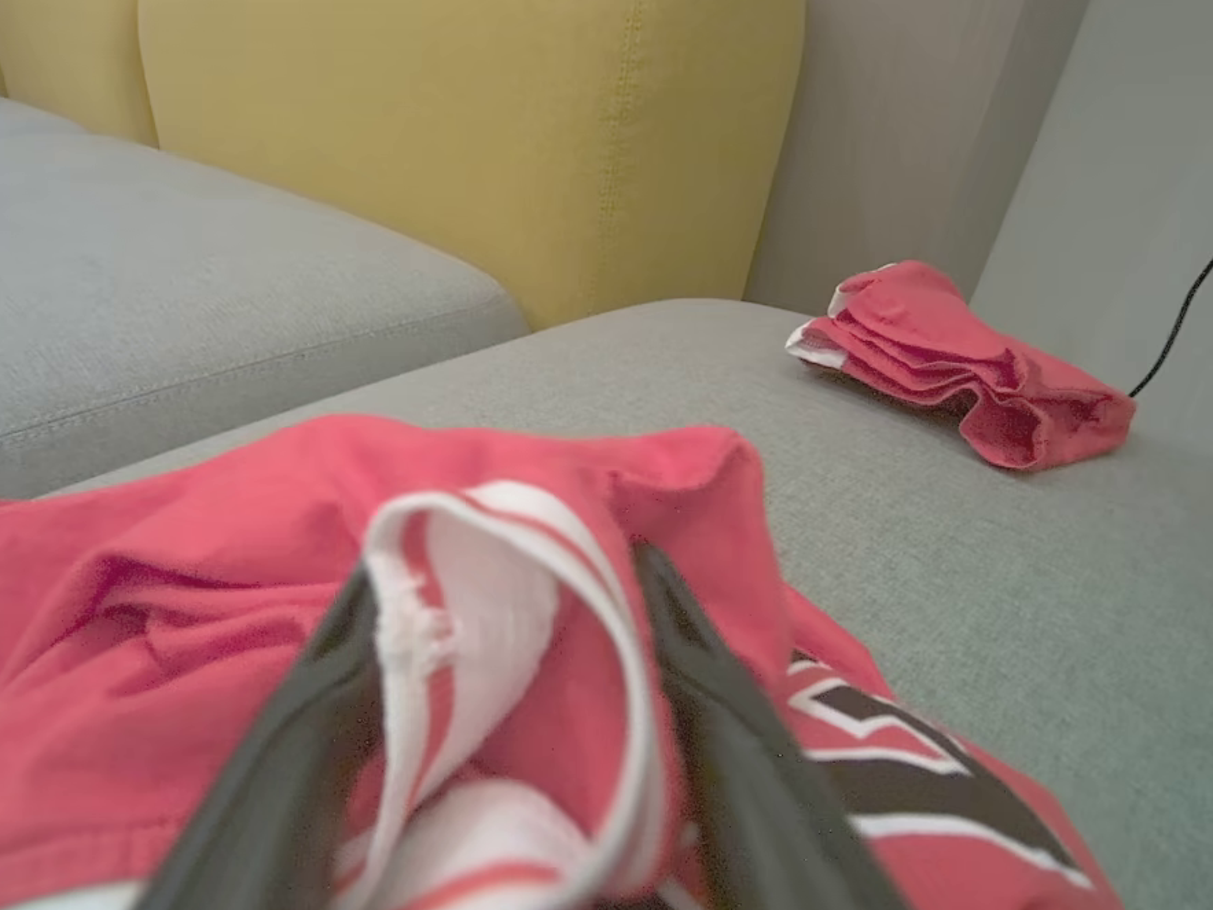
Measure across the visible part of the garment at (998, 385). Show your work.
Actual size ≈ 16.1 cm
Endpoints: (834, 295), (1113, 448)
Size in pixels = √((1113 - 834)² + (448 - 295)²) = 318 px
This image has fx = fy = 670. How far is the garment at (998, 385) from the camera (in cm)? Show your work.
Depth = focal length · actual size / size in pixels = 670 · 16.1 / 318 = 33.9 cm
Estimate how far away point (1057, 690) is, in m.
0.20
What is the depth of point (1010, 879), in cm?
7.1
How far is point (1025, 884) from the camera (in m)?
0.07
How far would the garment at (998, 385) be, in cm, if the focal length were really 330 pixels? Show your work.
Depth = focal length · actual size / size in pixels = 330 · 16.1 / 318 = 16.7 cm
